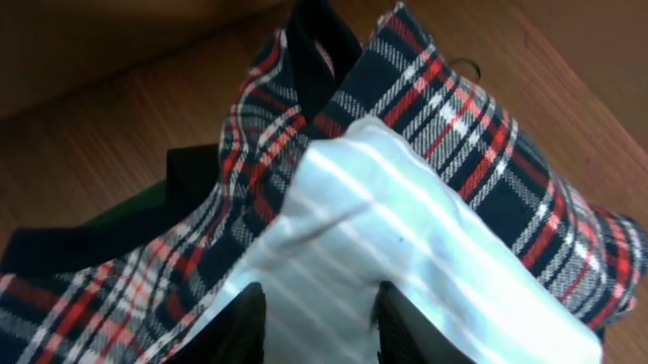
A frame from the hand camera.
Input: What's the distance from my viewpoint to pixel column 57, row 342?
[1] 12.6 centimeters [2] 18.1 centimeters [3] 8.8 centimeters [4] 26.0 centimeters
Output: 1
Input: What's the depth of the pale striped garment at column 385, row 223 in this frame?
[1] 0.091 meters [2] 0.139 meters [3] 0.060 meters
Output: 1
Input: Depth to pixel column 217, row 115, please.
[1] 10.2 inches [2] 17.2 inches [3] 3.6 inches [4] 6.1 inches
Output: 1
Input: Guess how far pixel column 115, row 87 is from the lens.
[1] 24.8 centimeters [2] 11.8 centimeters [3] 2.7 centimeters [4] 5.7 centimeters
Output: 1
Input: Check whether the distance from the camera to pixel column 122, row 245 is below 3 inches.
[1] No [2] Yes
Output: 1
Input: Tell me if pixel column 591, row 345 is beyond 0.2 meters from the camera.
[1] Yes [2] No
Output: 2
